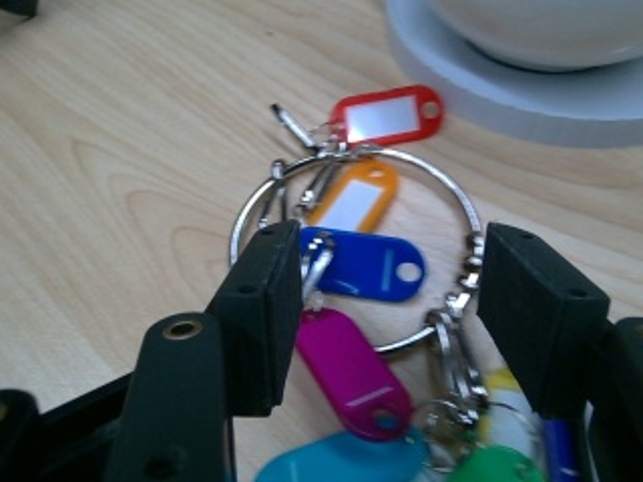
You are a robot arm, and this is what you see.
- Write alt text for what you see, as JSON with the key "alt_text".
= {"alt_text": "Colourful plastic key tags on a metal ring lying on a light wooden surface, seen between the black fingers of a gripper"}
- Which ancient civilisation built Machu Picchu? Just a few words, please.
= The Inca
- Guess how far the red tag seen at x=386, y=113 is from the lens. Measure in centimetres.
= 17.7
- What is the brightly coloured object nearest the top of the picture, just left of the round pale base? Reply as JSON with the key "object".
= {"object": "red key tag"}
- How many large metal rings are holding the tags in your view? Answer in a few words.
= One large ring
